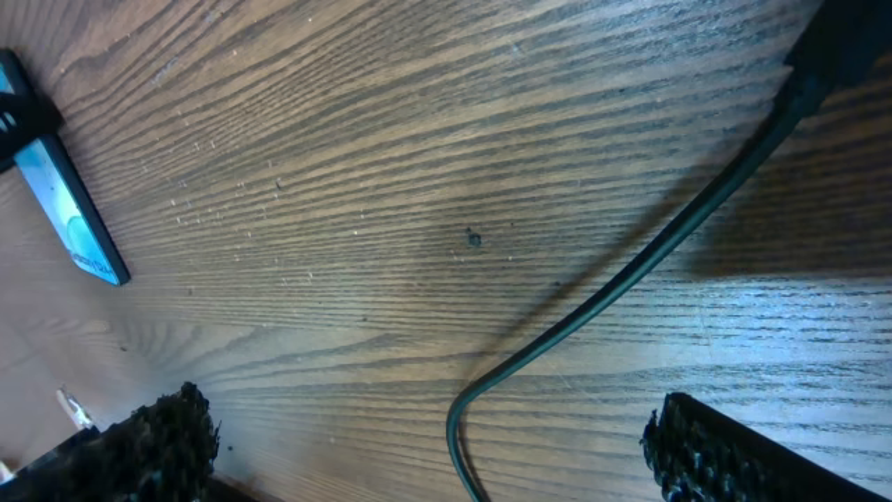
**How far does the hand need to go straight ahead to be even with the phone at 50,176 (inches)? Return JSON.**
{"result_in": 8.2}

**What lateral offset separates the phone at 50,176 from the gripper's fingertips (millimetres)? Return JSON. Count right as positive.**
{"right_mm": -253}

